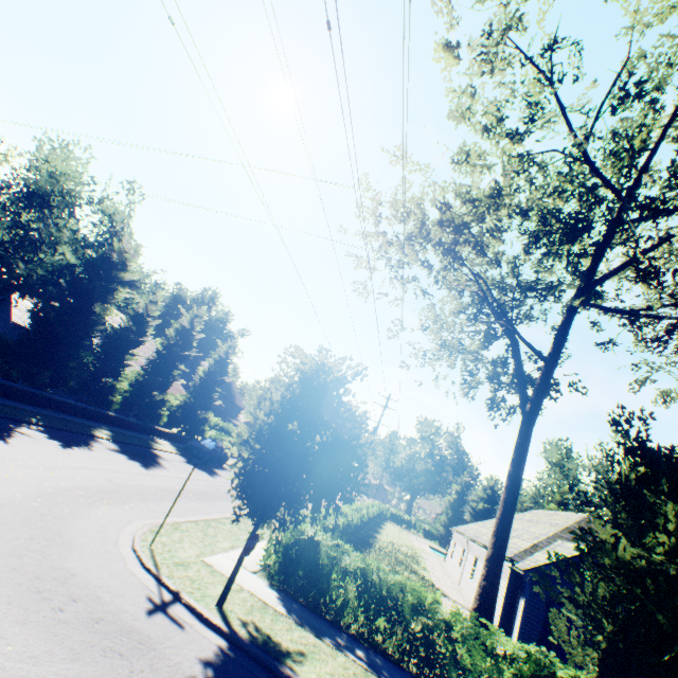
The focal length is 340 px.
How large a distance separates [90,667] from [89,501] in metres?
6.28

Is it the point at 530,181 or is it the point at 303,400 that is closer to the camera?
the point at 303,400

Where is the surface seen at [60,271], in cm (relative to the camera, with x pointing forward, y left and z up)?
(2252, 1847, 447)

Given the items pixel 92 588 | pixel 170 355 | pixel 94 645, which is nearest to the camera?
pixel 94 645

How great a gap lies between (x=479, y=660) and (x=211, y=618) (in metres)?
6.56

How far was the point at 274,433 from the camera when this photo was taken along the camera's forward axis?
8.34 metres

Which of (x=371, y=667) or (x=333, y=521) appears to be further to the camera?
(x=333, y=521)

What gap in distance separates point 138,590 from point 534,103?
1750 cm

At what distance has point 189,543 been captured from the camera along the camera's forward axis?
9.80m

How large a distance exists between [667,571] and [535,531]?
1878cm

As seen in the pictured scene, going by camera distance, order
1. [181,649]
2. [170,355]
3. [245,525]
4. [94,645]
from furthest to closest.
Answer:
1. [170,355]
2. [245,525]
3. [181,649]
4. [94,645]

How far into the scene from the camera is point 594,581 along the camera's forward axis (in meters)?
6.62

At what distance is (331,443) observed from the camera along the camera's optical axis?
26.2ft

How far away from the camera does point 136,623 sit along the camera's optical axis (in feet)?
19.2

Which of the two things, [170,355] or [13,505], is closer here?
[13,505]

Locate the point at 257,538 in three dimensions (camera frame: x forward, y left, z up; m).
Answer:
(8.00, 1.91, -4.71)

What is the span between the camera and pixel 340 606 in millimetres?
9109

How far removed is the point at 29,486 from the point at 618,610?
13.9 m

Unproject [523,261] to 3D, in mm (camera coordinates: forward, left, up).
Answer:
(15695, -8559, 3605)

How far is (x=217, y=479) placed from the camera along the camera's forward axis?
22.0 m

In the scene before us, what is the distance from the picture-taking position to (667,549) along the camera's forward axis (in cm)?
571

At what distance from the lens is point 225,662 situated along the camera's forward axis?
595 cm

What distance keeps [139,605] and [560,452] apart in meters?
80.4
